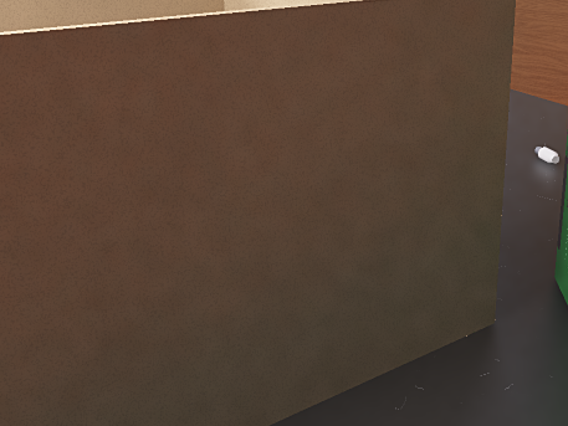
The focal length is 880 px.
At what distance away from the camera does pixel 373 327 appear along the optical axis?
510 mm

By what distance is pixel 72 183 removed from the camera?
36.8cm

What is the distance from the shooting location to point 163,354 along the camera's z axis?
419mm

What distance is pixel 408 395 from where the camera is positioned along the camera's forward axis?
502 mm

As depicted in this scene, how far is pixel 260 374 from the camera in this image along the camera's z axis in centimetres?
46.2

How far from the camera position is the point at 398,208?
49.9 cm

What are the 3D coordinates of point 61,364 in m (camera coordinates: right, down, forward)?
(-0.097, 0.066, 0.386)

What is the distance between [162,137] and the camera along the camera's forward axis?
0.390m

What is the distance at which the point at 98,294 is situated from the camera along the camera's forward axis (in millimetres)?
389

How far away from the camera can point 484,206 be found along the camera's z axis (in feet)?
1.802

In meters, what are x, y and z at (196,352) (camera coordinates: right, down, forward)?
(-0.043, 0.068, 0.432)
